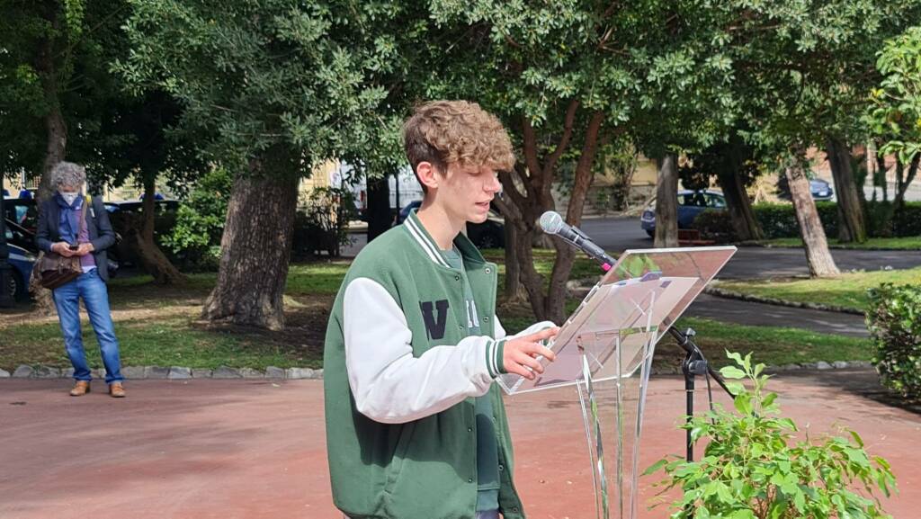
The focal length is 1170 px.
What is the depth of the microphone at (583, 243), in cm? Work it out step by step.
Edges: (540, 215), (615, 263)
True size parallel to the image plane ≈ 26.8 cm
Size in the image = √((615 - 540)² + (263 - 215)²) = 89 px
Depth = focal length × true size / size in the image = 1170 × 26.8 / 89 = 352.3 cm
